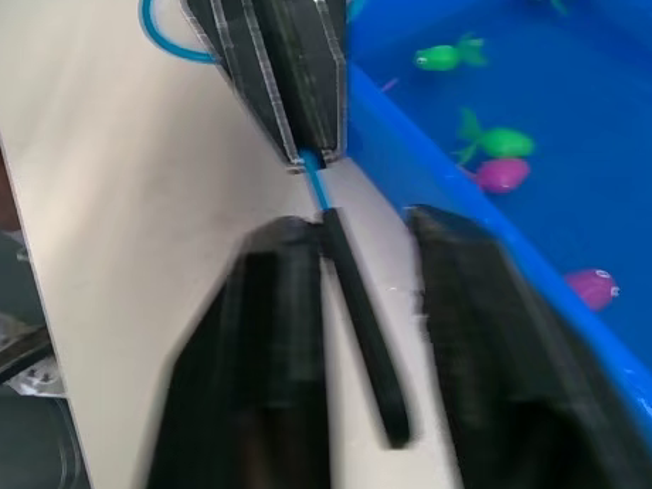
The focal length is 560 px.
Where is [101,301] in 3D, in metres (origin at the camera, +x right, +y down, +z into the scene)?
(-0.109, 0.027, 0.269)

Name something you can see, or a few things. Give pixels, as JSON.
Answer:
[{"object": "net", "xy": [363, 330]}]

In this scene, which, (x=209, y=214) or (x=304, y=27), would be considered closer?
(x=304, y=27)

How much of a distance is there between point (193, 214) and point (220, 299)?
0.716 ft

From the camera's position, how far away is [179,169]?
300 mm

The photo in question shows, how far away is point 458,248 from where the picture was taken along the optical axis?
3.09 inches

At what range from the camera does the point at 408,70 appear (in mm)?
287

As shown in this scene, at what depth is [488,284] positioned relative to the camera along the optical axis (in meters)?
0.07

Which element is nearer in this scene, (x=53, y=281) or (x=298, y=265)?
(x=298, y=265)

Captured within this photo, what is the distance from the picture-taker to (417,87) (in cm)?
28.2

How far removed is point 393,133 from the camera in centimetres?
20.8

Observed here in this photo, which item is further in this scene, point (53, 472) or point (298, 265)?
point (53, 472)

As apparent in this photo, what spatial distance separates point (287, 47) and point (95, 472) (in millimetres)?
200

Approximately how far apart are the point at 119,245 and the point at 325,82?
0.21m

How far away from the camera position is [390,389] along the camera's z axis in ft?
0.27

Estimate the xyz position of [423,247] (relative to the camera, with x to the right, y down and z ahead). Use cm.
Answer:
(1.5, 0.0, 8.4)

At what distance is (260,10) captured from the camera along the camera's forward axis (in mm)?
106
